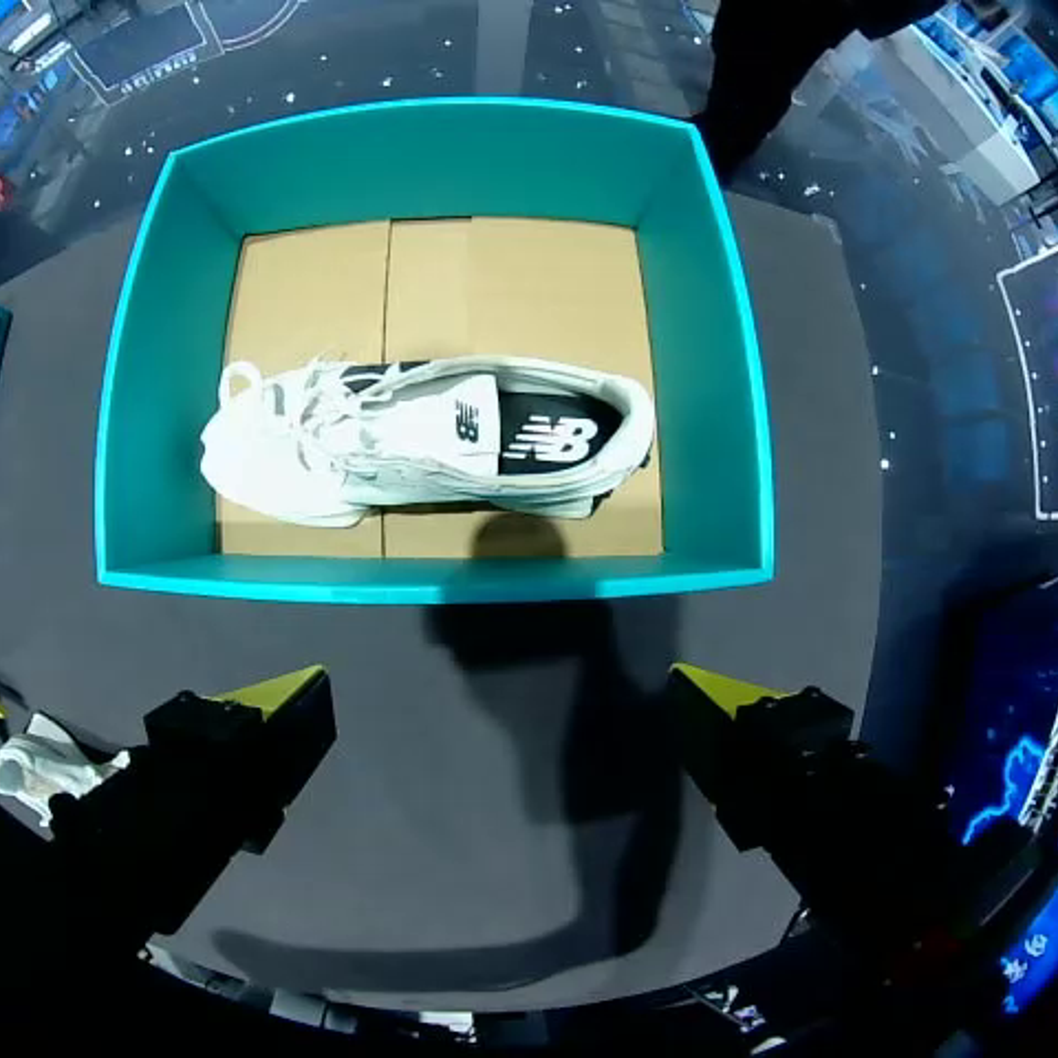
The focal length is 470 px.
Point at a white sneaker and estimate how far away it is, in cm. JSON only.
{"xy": [325, 441], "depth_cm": 23.8}
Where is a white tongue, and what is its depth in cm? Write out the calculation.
Position in the image: (441, 419)
Edges: (366, 423), (499, 423)
Apparent span = 499 − 366 = 133 px
Real span ≈ 7.1 cm
Depth = focal length × real span ÷ apparent span = 470 × 7.1 ÷ 133 = 25.1 cm
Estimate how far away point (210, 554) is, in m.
0.32
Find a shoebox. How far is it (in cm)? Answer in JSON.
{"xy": [417, 230], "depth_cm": 33.9}
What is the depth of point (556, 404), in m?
0.29
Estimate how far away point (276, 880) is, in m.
0.32
